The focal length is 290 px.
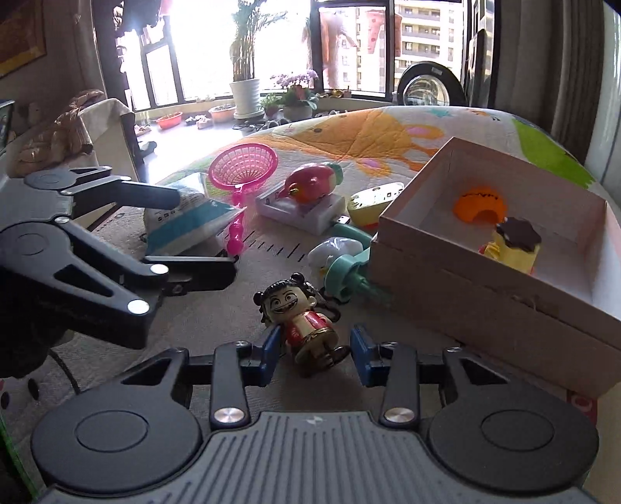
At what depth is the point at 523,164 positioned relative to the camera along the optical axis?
22.8cm

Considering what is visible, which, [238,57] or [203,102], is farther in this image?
[203,102]

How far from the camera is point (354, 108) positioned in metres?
2.315

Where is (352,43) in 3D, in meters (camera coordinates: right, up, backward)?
(0.351, 1.964, -2.081)

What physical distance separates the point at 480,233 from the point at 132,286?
27.8 cm

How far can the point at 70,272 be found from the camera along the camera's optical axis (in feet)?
0.272

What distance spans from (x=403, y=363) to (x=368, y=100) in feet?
8.574

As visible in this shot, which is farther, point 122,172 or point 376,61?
point 376,61

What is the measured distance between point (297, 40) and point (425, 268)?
2919mm

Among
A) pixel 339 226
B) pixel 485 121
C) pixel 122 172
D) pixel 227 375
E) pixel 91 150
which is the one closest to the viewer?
pixel 227 375

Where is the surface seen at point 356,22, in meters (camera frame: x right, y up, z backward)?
(0.371, 2.110, -1.918)

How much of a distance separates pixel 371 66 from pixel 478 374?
9.127 ft

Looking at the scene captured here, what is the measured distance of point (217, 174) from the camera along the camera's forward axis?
0.310 m

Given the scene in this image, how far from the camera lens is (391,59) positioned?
200.1cm

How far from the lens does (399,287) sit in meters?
0.174

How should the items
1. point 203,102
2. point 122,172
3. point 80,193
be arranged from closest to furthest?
point 80,193 < point 122,172 < point 203,102

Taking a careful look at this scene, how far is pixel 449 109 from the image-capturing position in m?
0.456

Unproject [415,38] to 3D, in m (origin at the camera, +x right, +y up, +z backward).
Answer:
(0.850, 1.843, -1.792)

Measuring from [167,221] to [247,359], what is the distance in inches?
6.82

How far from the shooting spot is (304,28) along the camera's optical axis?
2.071 meters

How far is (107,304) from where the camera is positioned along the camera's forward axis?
3.13 inches

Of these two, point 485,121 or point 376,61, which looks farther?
point 376,61

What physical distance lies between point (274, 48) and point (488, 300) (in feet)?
10.023
